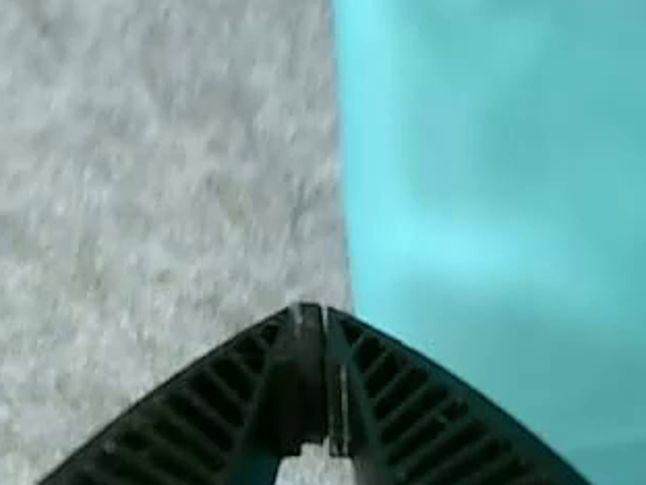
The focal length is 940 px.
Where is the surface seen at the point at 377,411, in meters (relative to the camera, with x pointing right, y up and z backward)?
(0.006, -0.019, -0.109)

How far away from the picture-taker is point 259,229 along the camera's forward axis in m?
0.173

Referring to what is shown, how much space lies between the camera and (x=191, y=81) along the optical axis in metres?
0.158

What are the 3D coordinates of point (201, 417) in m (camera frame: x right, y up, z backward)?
(-0.013, -0.019, -0.107)

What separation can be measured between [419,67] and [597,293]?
0.184 ft

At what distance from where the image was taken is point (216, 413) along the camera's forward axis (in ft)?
0.354

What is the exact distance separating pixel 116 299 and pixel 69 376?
0.87 inches

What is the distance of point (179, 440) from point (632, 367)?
108mm

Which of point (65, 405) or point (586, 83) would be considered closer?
point (586, 83)

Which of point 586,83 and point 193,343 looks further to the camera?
point 193,343

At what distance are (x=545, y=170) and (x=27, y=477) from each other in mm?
128

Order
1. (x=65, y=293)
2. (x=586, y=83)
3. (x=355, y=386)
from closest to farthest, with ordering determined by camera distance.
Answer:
(x=355, y=386) < (x=586, y=83) < (x=65, y=293)

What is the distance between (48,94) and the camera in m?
0.161

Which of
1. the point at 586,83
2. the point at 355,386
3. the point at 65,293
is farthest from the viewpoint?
the point at 65,293

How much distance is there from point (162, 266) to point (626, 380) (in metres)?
0.091

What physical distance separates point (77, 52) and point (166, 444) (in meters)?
0.080

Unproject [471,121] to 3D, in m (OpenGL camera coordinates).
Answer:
(0.025, 0.021, -0.158)

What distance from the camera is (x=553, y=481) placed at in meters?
0.094

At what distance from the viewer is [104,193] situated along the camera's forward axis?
0.171m

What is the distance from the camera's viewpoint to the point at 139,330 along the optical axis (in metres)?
0.187

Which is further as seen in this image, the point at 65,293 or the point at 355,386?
the point at 65,293

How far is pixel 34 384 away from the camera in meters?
0.195

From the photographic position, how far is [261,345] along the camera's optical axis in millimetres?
120
